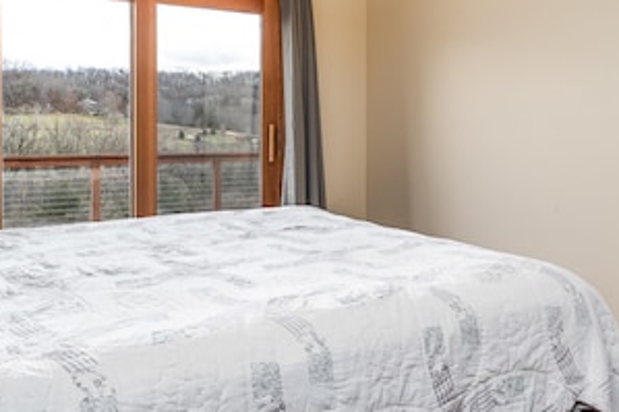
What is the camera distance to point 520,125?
127 inches

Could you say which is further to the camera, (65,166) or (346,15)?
(346,15)

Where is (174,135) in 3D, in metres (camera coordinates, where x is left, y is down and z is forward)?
(0.88, -0.47, 3.77)

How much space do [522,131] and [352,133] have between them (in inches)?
57.2

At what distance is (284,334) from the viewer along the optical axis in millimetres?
1299

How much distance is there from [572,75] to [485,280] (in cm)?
177

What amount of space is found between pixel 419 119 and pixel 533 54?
96 centimetres

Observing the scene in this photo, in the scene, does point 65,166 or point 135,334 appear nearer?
point 135,334

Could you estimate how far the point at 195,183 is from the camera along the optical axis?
391 centimetres

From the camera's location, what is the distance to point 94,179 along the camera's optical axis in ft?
11.7

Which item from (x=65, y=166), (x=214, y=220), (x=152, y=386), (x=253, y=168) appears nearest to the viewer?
(x=152, y=386)

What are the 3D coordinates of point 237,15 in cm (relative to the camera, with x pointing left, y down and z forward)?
(50, -132, 390)

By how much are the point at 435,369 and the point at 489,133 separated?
7.46 ft

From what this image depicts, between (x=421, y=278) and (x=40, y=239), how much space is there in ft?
5.07

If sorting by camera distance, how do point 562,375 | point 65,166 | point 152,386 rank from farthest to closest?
1. point 65,166
2. point 562,375
3. point 152,386

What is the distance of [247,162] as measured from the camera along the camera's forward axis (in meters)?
4.09

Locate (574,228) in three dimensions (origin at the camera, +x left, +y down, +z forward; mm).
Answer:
(-1333, 99, 3000)

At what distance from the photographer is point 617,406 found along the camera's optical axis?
167cm

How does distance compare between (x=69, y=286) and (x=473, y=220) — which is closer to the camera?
(x=69, y=286)

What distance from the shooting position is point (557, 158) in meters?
3.04

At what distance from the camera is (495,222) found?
3.43 meters

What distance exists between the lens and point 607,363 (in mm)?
1674

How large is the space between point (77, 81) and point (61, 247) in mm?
1604
